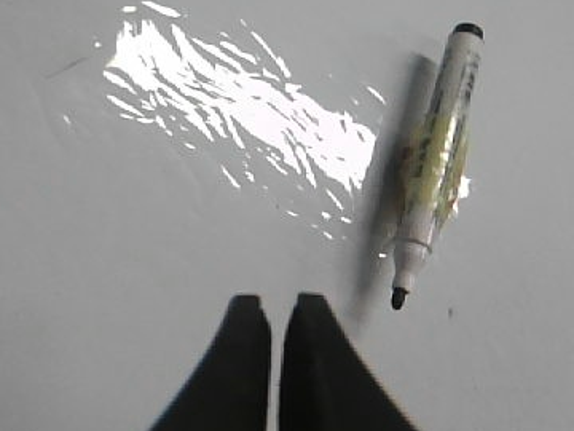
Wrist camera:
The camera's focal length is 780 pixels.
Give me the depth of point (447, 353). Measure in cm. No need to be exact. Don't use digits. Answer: thirty centimetres
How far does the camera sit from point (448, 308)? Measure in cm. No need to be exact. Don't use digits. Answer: thirty centimetres
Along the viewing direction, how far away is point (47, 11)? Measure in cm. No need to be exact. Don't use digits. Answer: twenty-six centimetres
